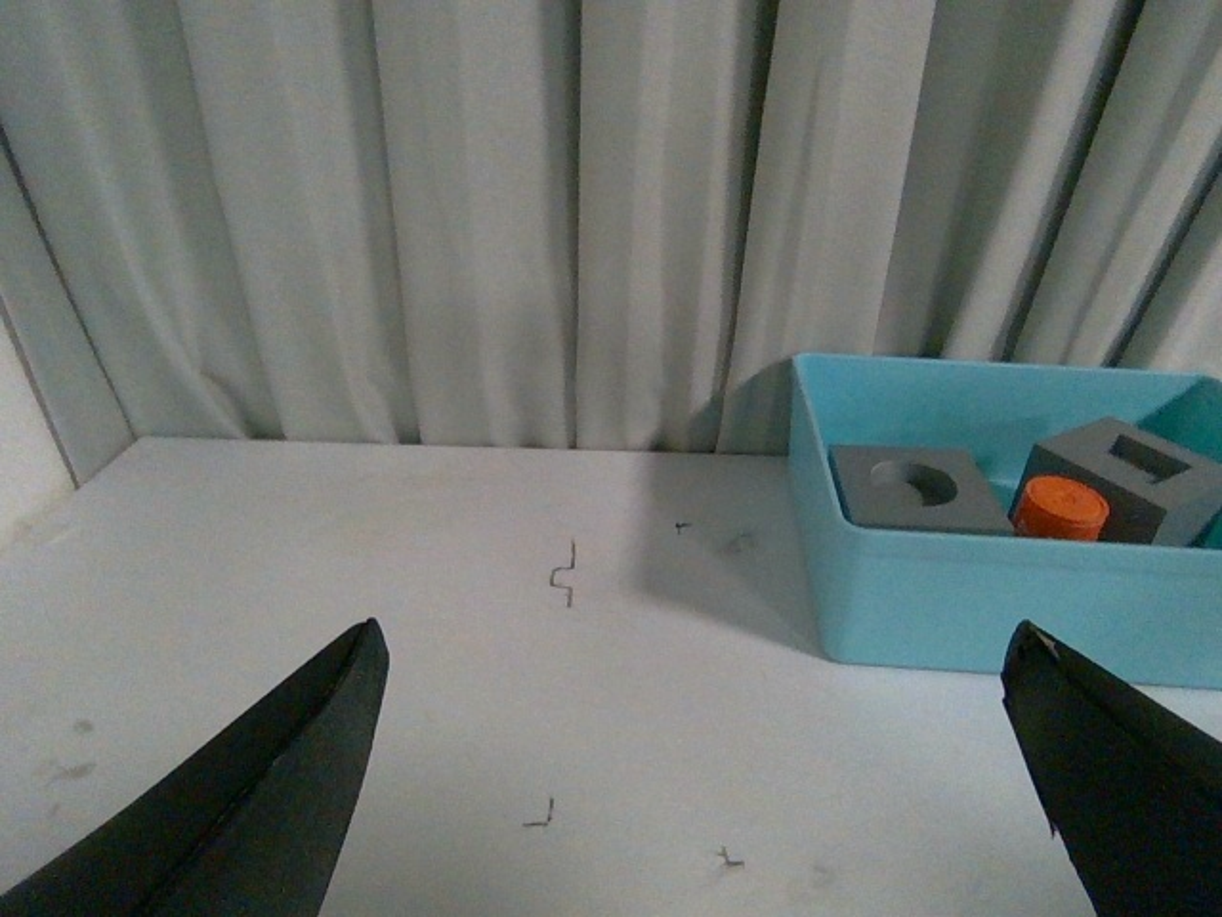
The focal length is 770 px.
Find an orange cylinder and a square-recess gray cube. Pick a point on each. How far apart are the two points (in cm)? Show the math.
Orange cylinder: at (1058, 507), depth ≈ 46.3 cm
Square-recess gray cube: at (892, 486), depth ≈ 47.5 cm
Difference in the image plane ≈ 9.9 cm
Depth difference = 47.5 − 46.3 = 1.2 cm
Total distance = √(difference in the image plane² + depth difference²) = √(9.9² + 1.2²) = 10.0 cm
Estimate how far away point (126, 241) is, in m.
0.552
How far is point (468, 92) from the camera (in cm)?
49.1
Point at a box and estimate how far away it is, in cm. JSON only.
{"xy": [913, 600], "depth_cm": 41.6}
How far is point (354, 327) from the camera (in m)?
0.598
